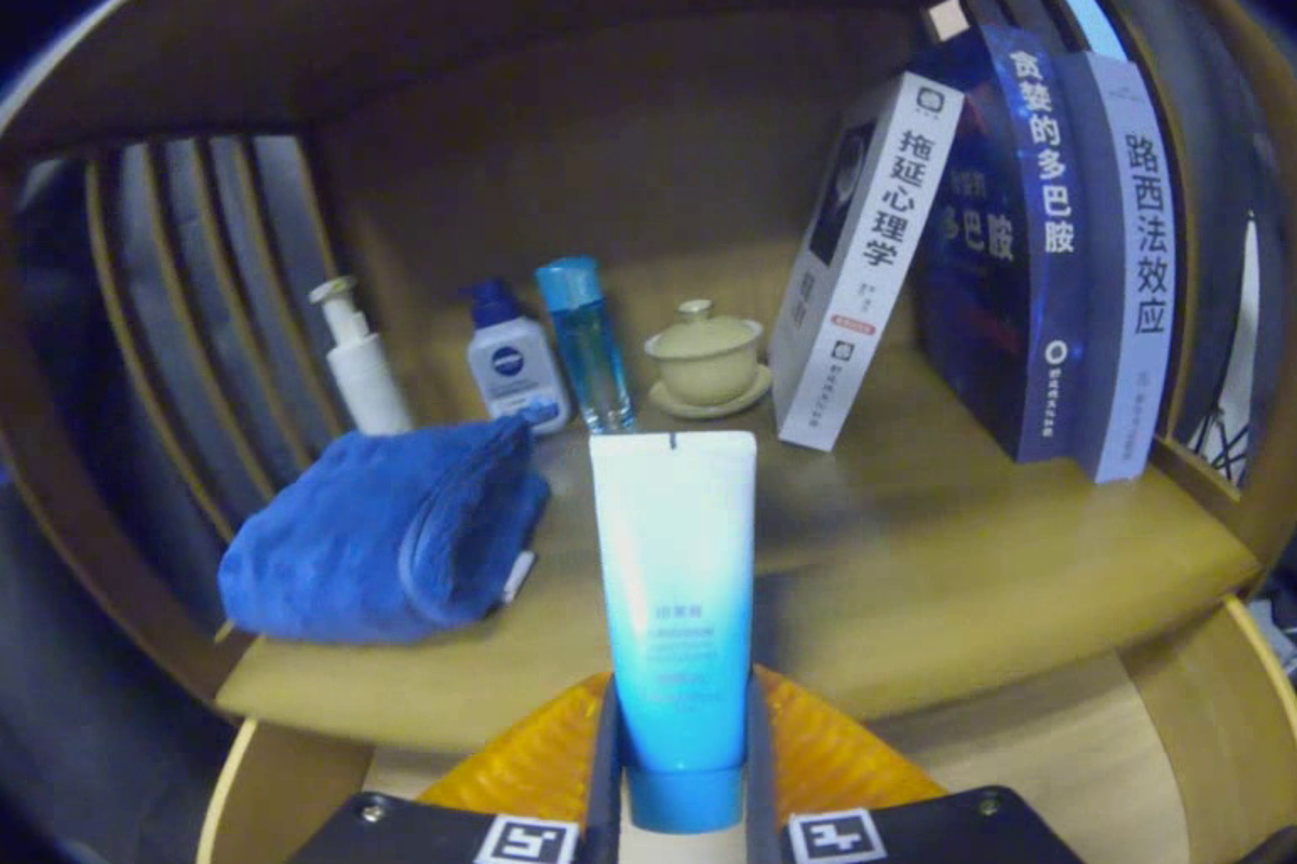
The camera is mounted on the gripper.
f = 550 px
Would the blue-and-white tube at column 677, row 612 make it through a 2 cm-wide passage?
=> nope
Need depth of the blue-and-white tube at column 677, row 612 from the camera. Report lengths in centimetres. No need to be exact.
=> 12
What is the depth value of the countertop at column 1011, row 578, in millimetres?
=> 192
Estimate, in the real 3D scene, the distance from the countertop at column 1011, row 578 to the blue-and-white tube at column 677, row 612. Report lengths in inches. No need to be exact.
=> 6
